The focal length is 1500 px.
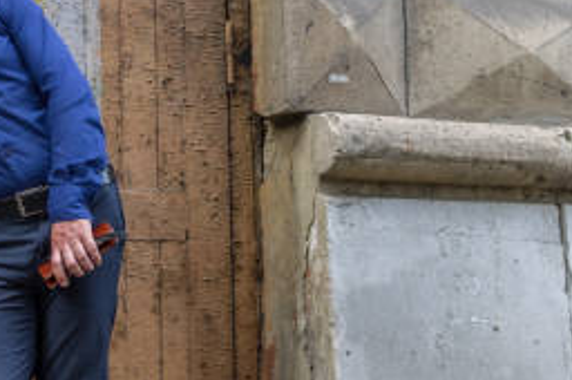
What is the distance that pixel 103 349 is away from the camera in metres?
3.61

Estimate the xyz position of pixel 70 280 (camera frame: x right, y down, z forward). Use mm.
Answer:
(-506, 212, 3501)

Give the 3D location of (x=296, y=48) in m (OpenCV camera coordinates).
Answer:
(0.03, -0.40, 4.23)

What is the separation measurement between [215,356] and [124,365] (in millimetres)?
289

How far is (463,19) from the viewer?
445 cm

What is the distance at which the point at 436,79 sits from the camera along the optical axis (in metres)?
4.41

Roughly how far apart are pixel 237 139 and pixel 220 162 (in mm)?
94

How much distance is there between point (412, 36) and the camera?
4.39m

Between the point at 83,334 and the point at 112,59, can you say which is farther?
the point at 112,59

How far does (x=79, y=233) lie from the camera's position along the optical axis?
3.43m

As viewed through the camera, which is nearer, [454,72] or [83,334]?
[83,334]

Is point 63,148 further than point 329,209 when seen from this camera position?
No

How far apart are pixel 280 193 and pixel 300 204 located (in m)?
0.13

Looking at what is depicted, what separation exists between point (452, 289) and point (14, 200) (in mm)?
1388

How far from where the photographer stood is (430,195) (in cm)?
433

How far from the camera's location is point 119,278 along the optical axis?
403cm

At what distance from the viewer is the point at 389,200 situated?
4.26 meters

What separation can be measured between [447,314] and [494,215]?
339 millimetres

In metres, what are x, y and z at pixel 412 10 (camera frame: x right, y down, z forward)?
(0.37, -0.52, 4.40)

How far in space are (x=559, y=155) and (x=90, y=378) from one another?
5.33 feet

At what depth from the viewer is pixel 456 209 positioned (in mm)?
4363
